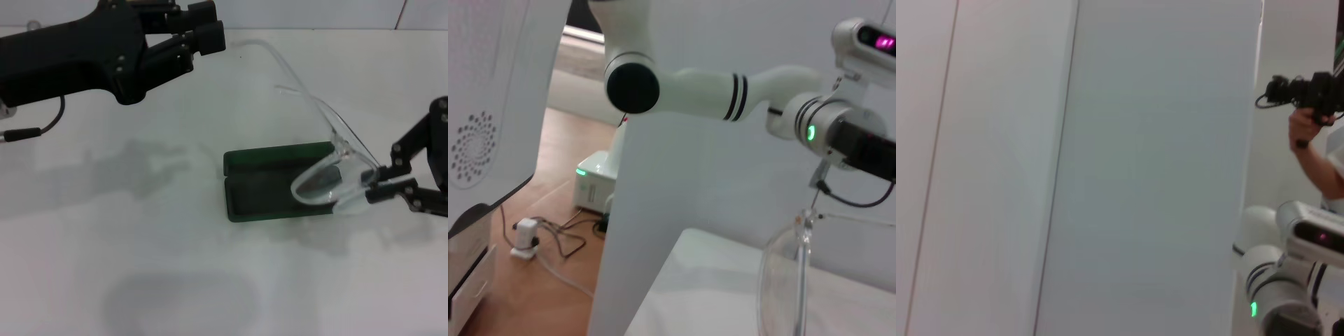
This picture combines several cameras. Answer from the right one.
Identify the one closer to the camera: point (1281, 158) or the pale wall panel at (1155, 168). The pale wall panel at (1155, 168).
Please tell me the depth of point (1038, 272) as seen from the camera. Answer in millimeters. 821 millimeters.
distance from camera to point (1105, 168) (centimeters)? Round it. 84 centimeters.
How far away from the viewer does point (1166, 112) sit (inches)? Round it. 33 inches.
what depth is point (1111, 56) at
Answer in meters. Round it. 0.86 meters.
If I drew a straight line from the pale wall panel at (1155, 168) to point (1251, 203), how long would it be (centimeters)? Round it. 110 centimeters.
